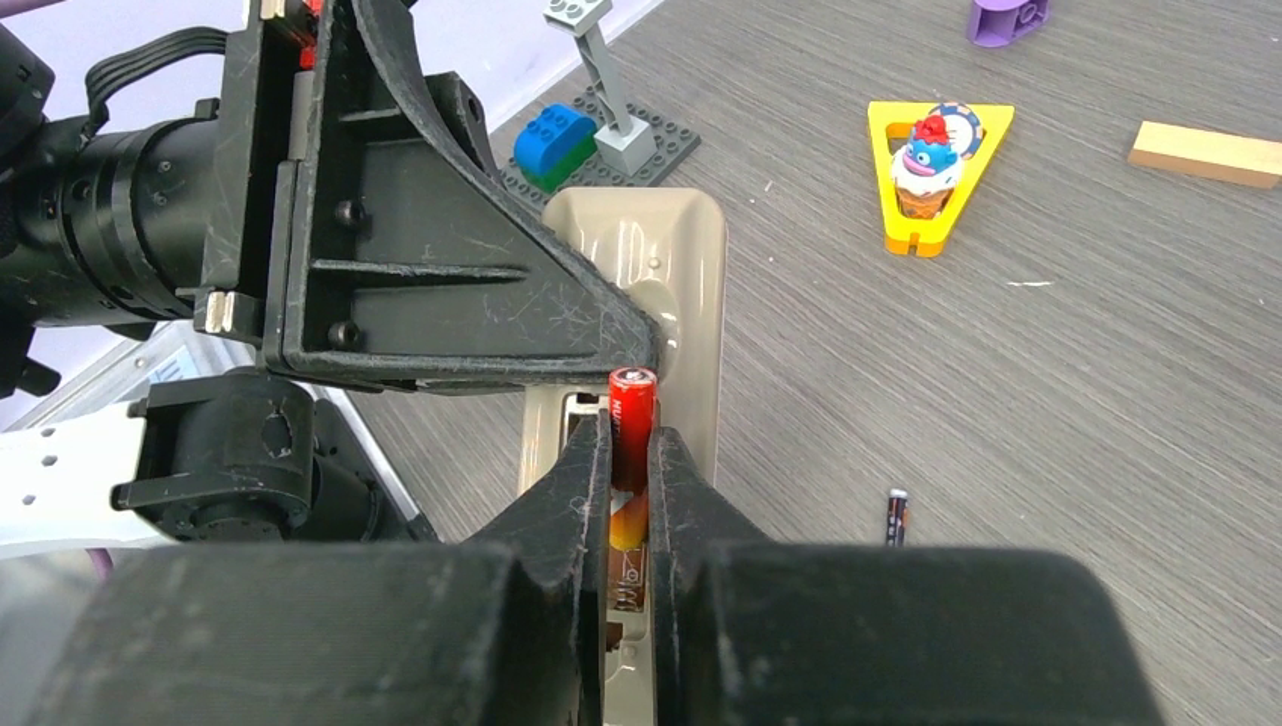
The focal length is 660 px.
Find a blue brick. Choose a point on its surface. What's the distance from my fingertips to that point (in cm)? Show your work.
Where the fingertips would meet: at (631, 439), depth: about 14.9 cm
Blue brick: at (563, 127), depth: about 49.7 cm
Forward = object depth - fingertip depth = 49.7 - 14.9 = 34.8 cm
Right of the fingertips: about -5.9 cm
Down from the fingertips: about -19.8 cm
Distance = sqrt(forward^2 + right^2 + down^2) = sqrt(34.8^2 + (-5.9)^2 + (-19.8)^2) = 40.5 cm
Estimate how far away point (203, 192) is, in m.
0.164
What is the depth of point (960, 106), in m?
0.436
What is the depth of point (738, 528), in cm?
8.7
